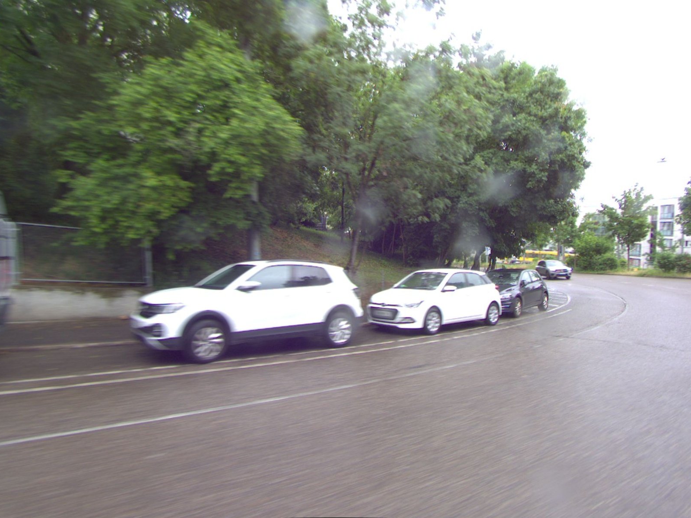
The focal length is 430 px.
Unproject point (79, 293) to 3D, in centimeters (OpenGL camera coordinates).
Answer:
(-558, -70, -882)

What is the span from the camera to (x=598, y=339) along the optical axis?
8.74 meters

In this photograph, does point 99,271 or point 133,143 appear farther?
point 99,271

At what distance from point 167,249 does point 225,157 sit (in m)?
3.08

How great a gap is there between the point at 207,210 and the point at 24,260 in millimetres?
4620

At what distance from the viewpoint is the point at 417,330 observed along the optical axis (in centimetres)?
971

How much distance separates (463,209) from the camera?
729 inches

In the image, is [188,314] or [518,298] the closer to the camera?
[188,314]

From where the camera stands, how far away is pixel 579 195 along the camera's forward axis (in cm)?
2311

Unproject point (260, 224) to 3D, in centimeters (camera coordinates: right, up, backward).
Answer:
(-211, 83, -1051)

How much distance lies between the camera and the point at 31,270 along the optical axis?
9.26 metres

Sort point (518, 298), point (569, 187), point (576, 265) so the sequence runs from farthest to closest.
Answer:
1. point (576, 265)
2. point (569, 187)
3. point (518, 298)

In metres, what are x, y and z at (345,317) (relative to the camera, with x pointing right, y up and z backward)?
(0.00, -1.07, -8.12)

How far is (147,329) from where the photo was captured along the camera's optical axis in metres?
6.21

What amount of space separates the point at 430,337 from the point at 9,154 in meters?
10.0

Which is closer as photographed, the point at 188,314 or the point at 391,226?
the point at 188,314

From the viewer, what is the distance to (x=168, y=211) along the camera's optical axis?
28.9 ft

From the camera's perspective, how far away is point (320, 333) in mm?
7822

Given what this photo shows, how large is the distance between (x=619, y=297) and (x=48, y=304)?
815 inches

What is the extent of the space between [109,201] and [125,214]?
1.47ft

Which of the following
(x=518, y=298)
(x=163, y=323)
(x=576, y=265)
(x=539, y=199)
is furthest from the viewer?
(x=576, y=265)

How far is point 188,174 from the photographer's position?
944 cm

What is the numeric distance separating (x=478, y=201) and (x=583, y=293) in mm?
7396
